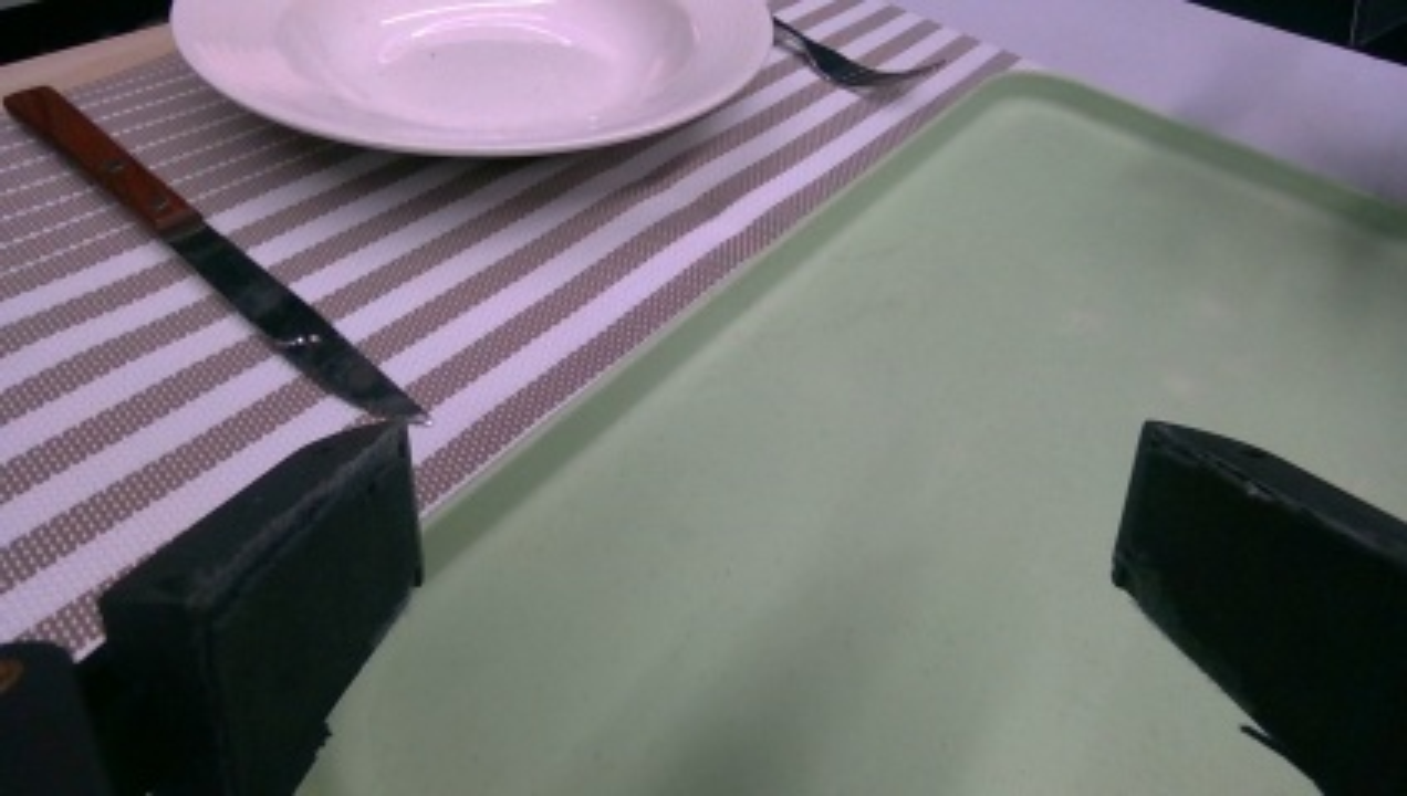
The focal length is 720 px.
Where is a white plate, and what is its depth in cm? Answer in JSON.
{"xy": [406, 74], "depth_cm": 27.9}
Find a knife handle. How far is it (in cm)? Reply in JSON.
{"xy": [38, 107], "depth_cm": 24.0}
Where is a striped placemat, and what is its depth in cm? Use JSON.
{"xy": [499, 273], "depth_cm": 22.5}
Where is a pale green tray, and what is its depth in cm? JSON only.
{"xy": [768, 595], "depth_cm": 16.3}
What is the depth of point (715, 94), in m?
0.24
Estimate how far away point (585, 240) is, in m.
0.24
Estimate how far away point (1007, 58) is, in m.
0.36
